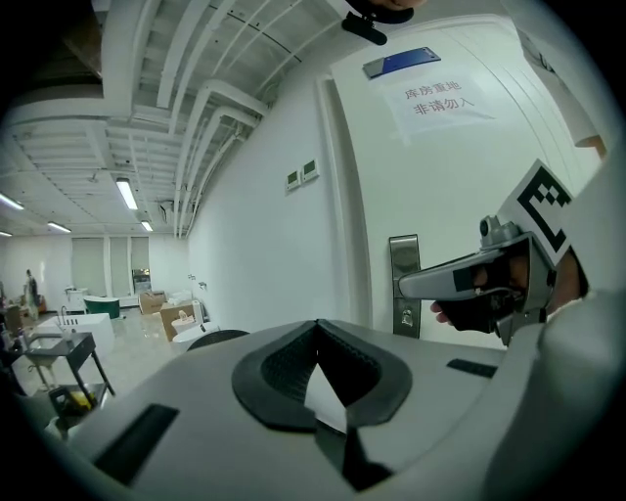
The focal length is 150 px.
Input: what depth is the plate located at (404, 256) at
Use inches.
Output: 12.8
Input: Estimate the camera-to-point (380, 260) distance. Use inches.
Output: 14.5
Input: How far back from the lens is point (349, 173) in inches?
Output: 18.0
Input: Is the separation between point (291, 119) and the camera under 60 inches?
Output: yes
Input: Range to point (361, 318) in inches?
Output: 17.2
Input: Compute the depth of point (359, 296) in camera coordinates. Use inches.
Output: 17.7
